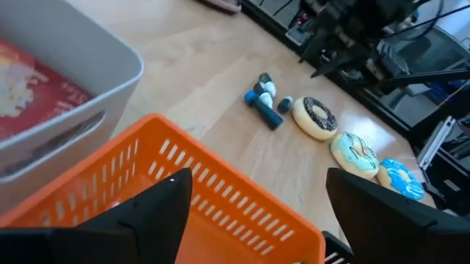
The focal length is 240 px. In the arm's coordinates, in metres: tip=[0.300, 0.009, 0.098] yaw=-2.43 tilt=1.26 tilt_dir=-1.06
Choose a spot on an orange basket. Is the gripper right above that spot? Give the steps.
Orange basket: at (245, 229)
Going straight down, the gripper lands at: (176, 255)
Error right in the picture ≈ 0.045 m
Error up in the picture ≈ 0.022 m
Picture right, in the arm's axes = (cos(yaw), sin(yaw)) = (cos(-2.43), sin(-2.43)) = (-0.757, -0.653)
Picture up, in the arm's axes = (-sin(yaw), cos(yaw)) = (0.653, -0.757)
Move = error right × picture right + error up × picture up = 0.045 × (-0.757, -0.653) + 0.022 × (0.653, -0.757) = (-0.020, -0.046) m
Target = tip + move = (0.300, 0.009) + (-0.020, -0.046) = (0.280, -0.037) m
Distance to move = √((-0.020)² + (-0.046)²) = 0.050 m
Lined up (within 0.02 m)? 0.050 ≥ 0.02, so no
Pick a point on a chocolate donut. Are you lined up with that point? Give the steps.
Chocolate donut: at (313, 117)
Going straight down, the gripper lands at: (176, 255)
Error right in the picture ≈ 0.162 m
Error up in the picture ≈ 0.222 m
Picture right, in the arm's axes = (cos(yaw), sin(yaw)) = (cos(-2.43), sin(-2.43)) = (-0.757, -0.653)
Picture up, in the arm's axes = (-sin(yaw), cos(yaw)) = (0.653, -0.757)
Move = error right × picture right + error up × picture up = 0.162 × (-0.757, -0.653) + 0.222 × (0.653, -0.757) = (0.022, -0.274) m
Target = tip + move = (0.300, 0.009) + (0.022, -0.274) = (0.322, -0.265) m
Distance to move = √(0.022² + (-0.274)²) = 0.275 m
Lined up (within 0.02 m)? 0.275 ≥ 0.02, so no
